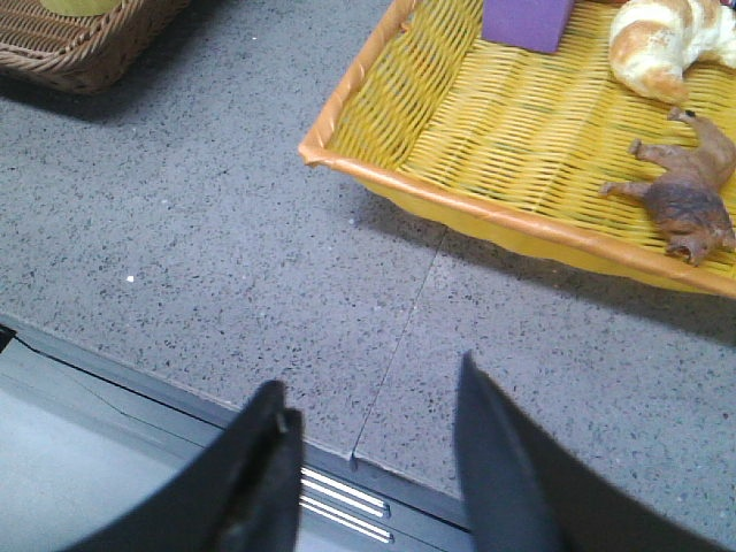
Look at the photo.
Looking at the gripper, is the yellow basket seen at (460, 206) off to its left or its right?
right
What is the fingertip distance to the croissant seen at (667, 45) (inches)?
approx. 14.9 inches
What is the projected distance from the fingertips to the brown basket seen at (82, 47) along the approach direction (inches)?
approx. 12.3 inches
Distance of the brown toy animal seen at (683, 190) from the gripper fingertips (inches)?
approx. 11.1 inches
left/right + up/down from the gripper's centerline to the brown basket seen at (82, 47)
Answer in inches.
7.7 inches left / 2.8 inches up
tcp to the yellow basket seen at (460, 206) along the approach axis, how far
Answer in inches.
approx. 7.1 inches
